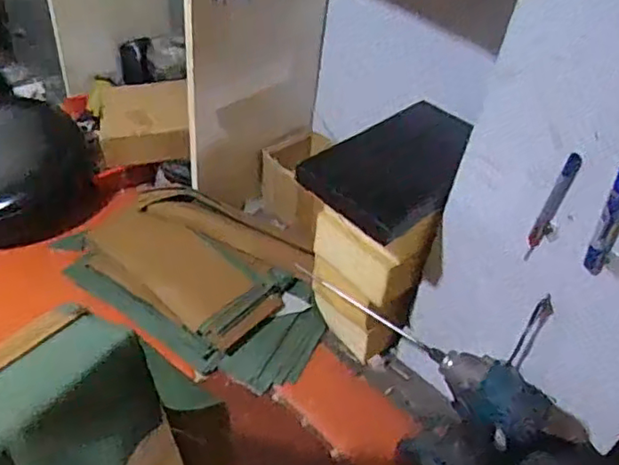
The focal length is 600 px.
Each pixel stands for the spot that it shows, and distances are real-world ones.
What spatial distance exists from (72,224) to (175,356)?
370 millimetres

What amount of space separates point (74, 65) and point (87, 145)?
0.239 meters

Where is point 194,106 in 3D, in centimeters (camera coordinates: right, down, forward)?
(-18.9, -20.7, 98.2)

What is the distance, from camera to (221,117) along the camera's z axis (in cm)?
102.4

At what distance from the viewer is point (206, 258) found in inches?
41.98

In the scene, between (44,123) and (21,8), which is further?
(21,8)

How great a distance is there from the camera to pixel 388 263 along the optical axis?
824mm

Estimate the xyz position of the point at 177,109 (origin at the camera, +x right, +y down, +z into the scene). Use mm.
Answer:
(-251, -234, 1135)

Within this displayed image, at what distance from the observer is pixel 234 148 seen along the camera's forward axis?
1081mm

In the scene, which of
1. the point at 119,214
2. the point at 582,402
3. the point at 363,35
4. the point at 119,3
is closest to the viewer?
the point at 582,402

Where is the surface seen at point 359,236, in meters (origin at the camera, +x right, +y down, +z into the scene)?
(0.069, 0.006, 0.830)

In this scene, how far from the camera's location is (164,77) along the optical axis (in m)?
1.349

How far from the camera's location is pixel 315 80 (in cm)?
113.6

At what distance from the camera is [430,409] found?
3.031 ft

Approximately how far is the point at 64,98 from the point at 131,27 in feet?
0.725

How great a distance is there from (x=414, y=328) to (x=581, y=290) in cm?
28.1

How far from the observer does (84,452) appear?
0.400 m

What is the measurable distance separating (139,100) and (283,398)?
0.620 m

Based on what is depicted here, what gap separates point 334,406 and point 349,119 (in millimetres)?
519

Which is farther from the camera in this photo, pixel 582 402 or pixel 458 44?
pixel 458 44

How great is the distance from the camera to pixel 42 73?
1.435m

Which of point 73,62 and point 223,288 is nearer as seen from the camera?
point 223,288

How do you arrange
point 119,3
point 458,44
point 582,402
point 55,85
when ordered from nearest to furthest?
point 582,402 < point 458,44 < point 119,3 < point 55,85
